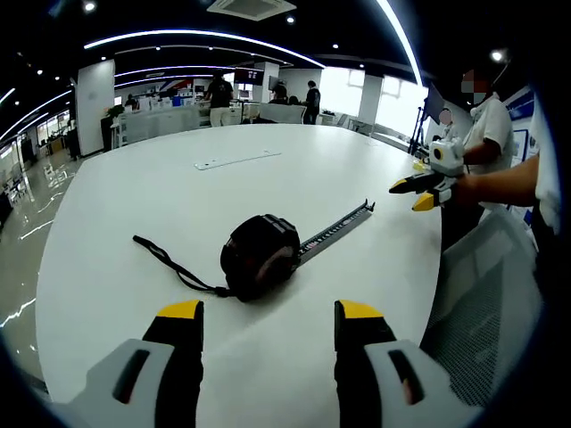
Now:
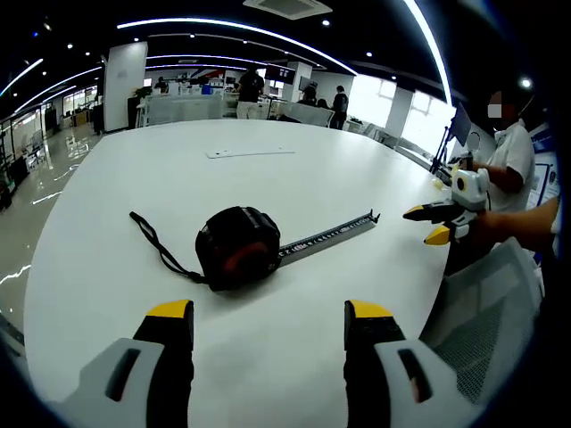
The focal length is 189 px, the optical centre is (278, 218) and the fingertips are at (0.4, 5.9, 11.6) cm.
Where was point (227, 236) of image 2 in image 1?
[255, 246]
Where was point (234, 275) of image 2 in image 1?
[263, 283]
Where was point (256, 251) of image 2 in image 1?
[283, 256]
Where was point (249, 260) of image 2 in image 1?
[275, 265]
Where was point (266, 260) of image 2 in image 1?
[289, 263]
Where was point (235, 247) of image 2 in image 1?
[265, 255]
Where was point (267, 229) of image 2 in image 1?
[290, 233]
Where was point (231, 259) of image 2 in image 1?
[262, 267]
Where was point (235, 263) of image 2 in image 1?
[265, 271]
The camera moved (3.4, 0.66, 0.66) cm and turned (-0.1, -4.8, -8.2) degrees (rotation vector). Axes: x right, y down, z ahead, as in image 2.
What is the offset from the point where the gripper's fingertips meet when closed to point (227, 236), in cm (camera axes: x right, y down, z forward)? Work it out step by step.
In image 1: (255, 246)
Lens distortion: small
With the camera's turn undone = (255, 246) rotated by (0.1, 4.8, 8.2) degrees = (267, 243)
Shift in x = 267 - 227 = 40 px
Pixels from centre = 267 - 278 = -11 px
Depth = (focal length · move right - pixels from centre · move ahead) / shift = (189 · 3.4 - (-11) · 0.66) / 40 = (642.6 - (-7.26)) / 40 = 649.86 / 40 = 16.2 cm
Right of the camera ≈ -4.5 cm
Down from the camera ≈ 1.7 cm
Offset = (right, down, depth) - fingertips = (-4.5, 1.7, 16.2) - (0.4, 5.9, 11.6) = (-4.9, -4.2, 4.6) cm
Between the fingers? no
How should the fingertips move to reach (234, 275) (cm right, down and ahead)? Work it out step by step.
In image 1: (263, 283)
Lens distortion: small
With the camera's turn undone = (263, 283) rotated by (0.1, 4.8, 8.2) degrees = (270, 281)
Shift in x = 270 - 234 = 36 px
Pixels from centre = 270 - 278 = -8 px
Depth = (focal length · move right - pixels from centre · move ahead) / shift = (189 · 3.4 - (-8) · 0.66) / 36 = (642.6 - (-5.28)) / 36 = 647.88 / 36 = 18.0 cm
Right of the camera ≈ -4.4 cm
Down from the camera ≈ 5.7 cm
Offset = (right, down, depth) - fingertips = (-4.4, 5.7, 18.0) - (0.4, 5.9, 11.6) = (-4.8, -0.2, 6.4) cm
Between the fingers? no
